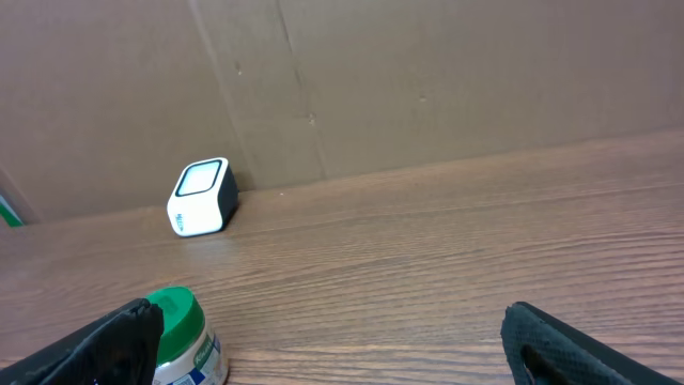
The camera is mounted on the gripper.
Am I, at my fingertips, closer than 0.15 metres to the green-lidded jar at [190, 359]? Return a boolean.
false
